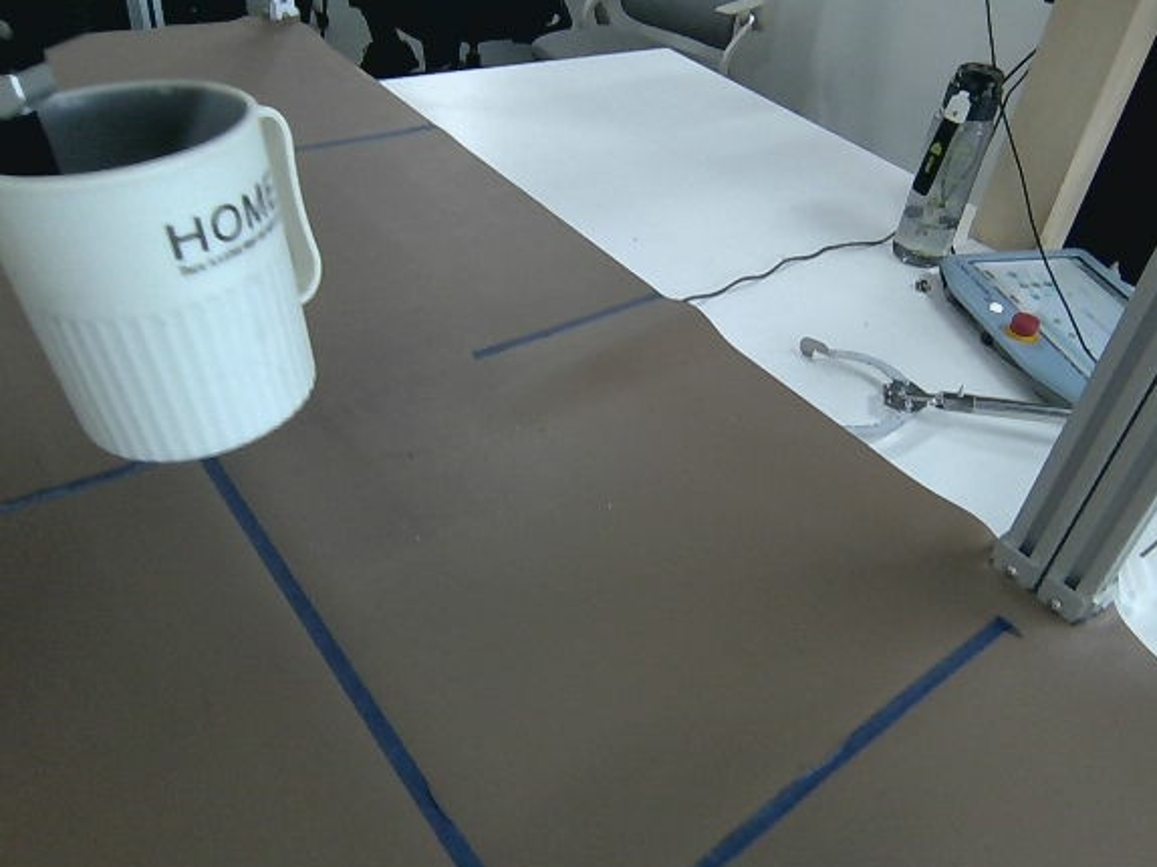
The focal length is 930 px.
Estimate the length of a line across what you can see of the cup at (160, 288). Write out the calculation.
Physical size ≈ 13.8 cm
Edges: (160, 81), (160, 460)
Size in the image = 460 − 81 = 379 px
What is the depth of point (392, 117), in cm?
107.6
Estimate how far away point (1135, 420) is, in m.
0.50
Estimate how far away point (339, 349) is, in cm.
71.5
